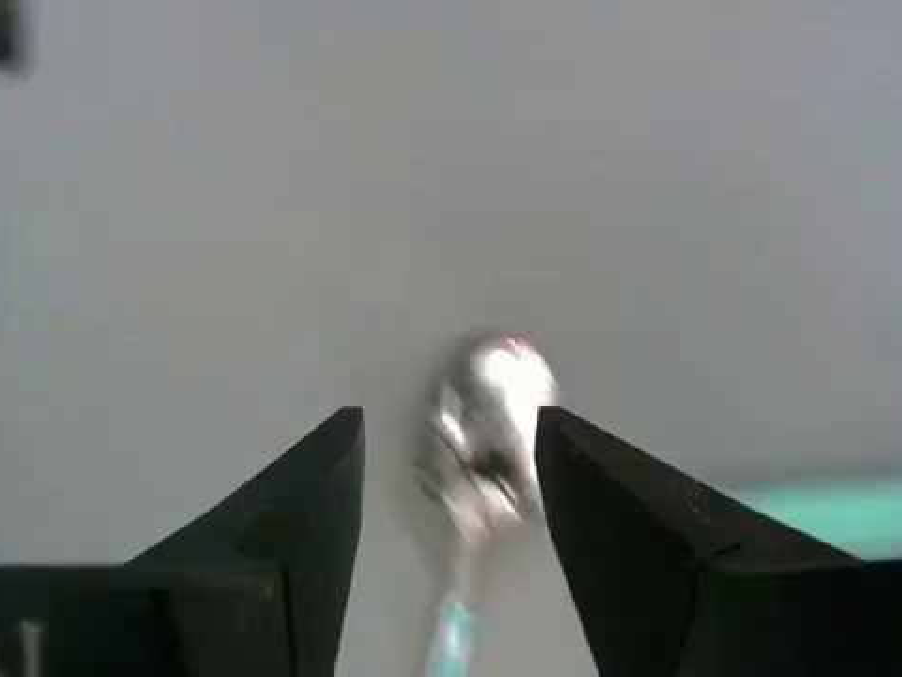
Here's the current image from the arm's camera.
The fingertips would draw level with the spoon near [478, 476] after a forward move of 6.5 centimetres.
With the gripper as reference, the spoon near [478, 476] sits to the right.
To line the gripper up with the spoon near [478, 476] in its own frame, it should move 1.1 centimetres right and 5.2 centimetres down.
